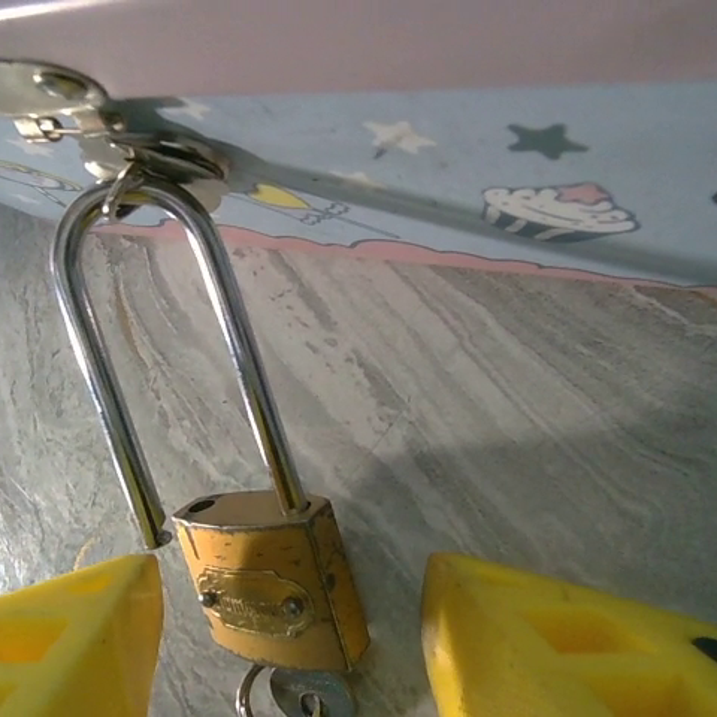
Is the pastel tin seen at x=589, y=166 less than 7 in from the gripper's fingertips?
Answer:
yes
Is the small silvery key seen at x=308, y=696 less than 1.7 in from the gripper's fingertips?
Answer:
yes
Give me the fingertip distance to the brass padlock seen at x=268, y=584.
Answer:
About 7 mm from the brass padlock seen at x=268, y=584.
